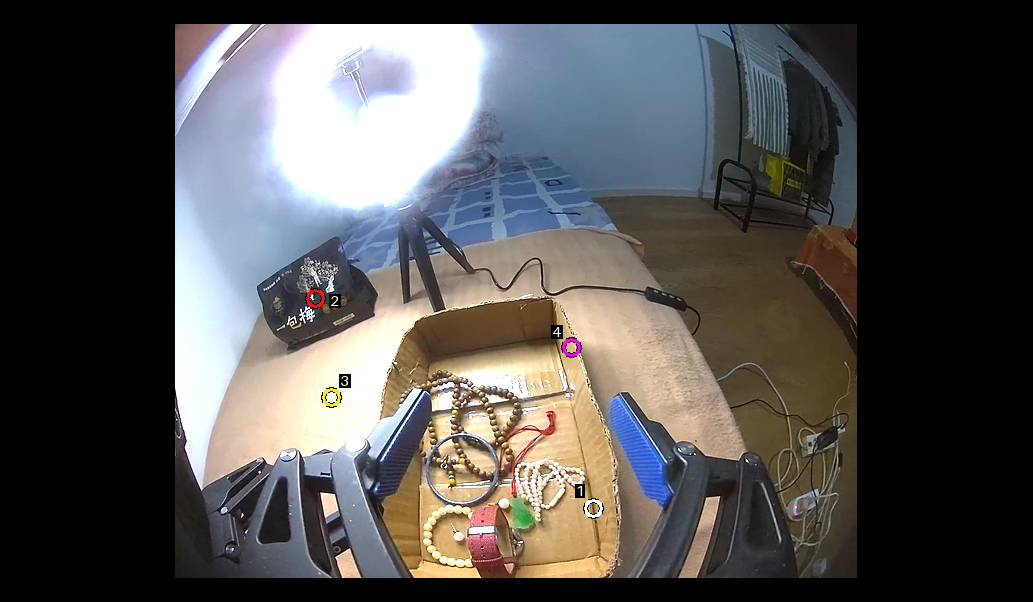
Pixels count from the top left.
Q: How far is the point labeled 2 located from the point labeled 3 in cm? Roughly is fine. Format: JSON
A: {"estimate_cm": 18}
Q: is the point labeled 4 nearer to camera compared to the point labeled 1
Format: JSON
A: {"estimate": false}
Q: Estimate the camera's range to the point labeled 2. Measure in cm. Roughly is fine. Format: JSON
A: {"estimate_cm": 36}
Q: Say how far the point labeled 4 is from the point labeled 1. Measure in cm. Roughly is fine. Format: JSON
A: {"estimate_cm": 15}
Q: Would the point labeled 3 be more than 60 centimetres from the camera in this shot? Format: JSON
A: {"estimate": false}
